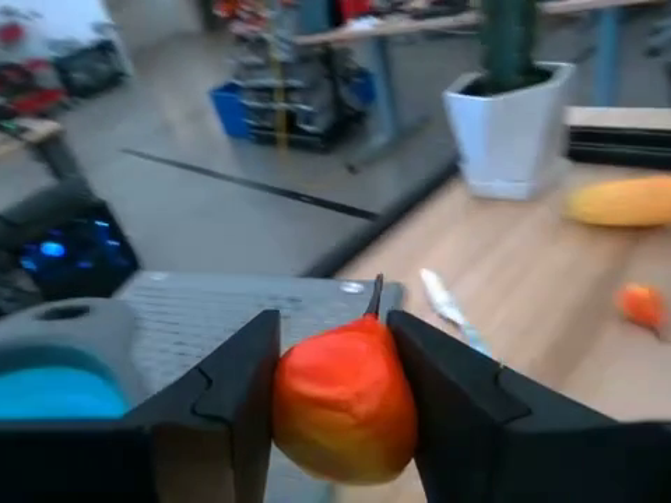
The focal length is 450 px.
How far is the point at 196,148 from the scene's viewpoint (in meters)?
3.854

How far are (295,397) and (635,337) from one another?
41.2 cm

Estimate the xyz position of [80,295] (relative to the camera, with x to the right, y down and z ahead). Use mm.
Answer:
(-1279, 221, 2151)

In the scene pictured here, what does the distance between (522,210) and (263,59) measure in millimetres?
2784

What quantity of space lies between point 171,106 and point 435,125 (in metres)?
3.379

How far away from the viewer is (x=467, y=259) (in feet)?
1.766

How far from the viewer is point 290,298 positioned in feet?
0.992

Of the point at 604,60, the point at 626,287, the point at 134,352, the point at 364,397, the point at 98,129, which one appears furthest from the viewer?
the point at 98,129

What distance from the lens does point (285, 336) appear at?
273 mm

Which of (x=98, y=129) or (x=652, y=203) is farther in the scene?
(x=98, y=129)

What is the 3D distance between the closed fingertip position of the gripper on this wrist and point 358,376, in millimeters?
26

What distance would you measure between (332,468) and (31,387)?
0.570ft

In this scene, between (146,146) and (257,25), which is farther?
(146,146)

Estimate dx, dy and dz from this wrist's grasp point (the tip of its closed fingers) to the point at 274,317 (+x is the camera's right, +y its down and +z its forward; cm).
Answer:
(-1.4, -0.5, -1.0)

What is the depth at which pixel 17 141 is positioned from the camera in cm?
206.9

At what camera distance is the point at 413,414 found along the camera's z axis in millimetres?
87

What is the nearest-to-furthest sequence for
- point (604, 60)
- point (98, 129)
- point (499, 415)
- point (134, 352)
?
point (499, 415) < point (134, 352) < point (604, 60) < point (98, 129)

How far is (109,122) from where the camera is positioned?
5042mm

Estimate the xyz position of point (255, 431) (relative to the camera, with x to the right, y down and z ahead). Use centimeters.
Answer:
(-1.3, 2.9, 7.3)

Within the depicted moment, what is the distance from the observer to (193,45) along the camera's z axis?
5377 mm

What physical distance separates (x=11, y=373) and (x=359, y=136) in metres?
3.155

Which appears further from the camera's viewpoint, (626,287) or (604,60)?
(604,60)

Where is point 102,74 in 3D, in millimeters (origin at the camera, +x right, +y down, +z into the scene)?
(-2669, -2028, 4952)

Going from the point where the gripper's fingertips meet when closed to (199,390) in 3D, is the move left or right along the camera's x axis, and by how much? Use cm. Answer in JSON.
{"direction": "left", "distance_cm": 2.0}

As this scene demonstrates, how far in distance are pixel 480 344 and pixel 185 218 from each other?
262.9 centimetres

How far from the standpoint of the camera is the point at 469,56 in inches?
159.21

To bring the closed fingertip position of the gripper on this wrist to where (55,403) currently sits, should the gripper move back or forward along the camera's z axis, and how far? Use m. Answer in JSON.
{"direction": "forward", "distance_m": 0.076}
